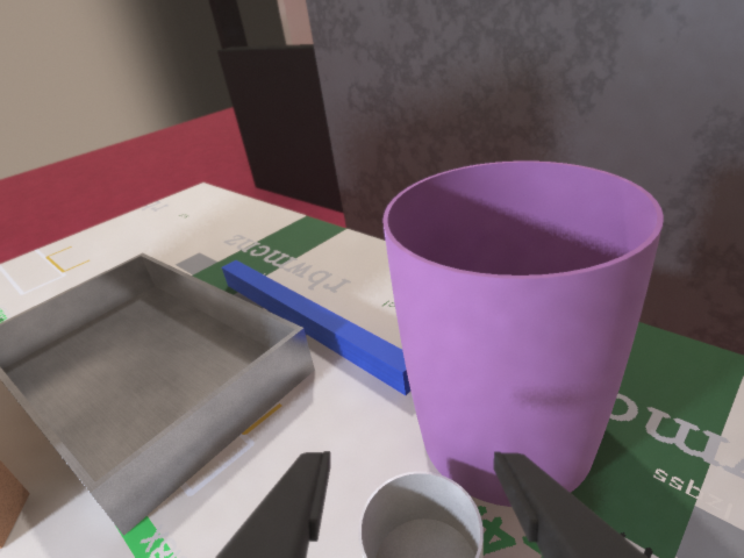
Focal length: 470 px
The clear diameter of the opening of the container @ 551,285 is 9.7 cm.
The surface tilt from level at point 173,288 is 89 deg.
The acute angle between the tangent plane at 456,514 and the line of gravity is 1 deg.
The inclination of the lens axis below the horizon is 32 deg.
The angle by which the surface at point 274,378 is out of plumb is 0 deg.
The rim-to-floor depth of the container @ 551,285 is 12.3 cm.
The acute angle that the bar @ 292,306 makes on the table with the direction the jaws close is 45 deg.
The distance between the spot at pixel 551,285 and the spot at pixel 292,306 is 23.0 cm.
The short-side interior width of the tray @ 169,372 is 12.6 cm.
